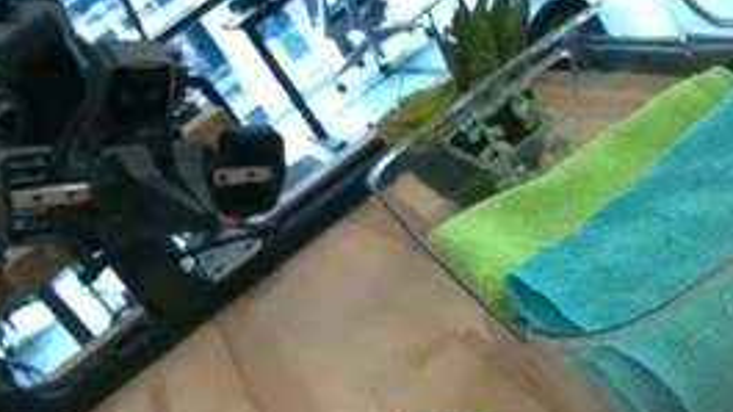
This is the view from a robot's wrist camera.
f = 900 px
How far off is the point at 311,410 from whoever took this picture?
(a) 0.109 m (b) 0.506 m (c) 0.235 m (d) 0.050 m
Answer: b
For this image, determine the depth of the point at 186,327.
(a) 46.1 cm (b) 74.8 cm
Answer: b
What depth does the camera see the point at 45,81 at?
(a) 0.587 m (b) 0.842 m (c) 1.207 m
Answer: a
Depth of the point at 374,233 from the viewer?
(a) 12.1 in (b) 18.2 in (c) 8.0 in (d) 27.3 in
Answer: d
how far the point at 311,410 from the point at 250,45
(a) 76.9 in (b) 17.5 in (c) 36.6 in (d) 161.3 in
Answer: d
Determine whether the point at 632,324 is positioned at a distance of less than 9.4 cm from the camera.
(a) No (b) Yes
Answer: a
